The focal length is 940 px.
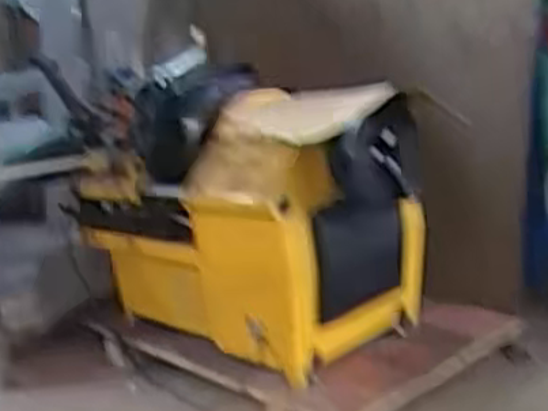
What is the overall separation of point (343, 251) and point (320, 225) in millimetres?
56

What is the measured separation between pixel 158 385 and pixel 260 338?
0.266 meters

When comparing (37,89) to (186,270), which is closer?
(186,270)

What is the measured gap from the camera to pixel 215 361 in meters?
1.536

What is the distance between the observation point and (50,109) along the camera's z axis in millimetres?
2279

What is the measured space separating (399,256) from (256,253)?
218 millimetres

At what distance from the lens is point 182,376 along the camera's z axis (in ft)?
5.249

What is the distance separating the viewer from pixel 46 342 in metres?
1.821

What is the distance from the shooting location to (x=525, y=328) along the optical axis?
1.610 meters

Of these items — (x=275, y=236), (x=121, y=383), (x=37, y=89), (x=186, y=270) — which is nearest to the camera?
(x=275, y=236)

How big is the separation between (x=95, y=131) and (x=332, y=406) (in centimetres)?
76.8

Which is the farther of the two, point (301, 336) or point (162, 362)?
point (162, 362)

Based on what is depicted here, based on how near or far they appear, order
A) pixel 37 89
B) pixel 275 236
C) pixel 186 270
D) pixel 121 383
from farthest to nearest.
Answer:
pixel 37 89 → pixel 121 383 → pixel 186 270 → pixel 275 236

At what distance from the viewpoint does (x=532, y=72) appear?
6.159 feet

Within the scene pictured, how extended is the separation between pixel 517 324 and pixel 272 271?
479 millimetres

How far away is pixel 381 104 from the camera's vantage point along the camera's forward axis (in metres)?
1.284

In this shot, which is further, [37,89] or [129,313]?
[37,89]

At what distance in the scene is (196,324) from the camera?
159.7 centimetres

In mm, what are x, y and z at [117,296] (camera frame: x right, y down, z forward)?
(-294, 170, 1760)

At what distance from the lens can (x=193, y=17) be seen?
2131 millimetres

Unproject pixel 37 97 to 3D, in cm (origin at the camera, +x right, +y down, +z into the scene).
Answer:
(-59.7, -27.2, 236.6)

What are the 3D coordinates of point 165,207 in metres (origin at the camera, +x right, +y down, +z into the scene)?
(-0.180, 0.004, 1.551)

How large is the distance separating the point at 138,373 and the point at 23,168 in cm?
44.2
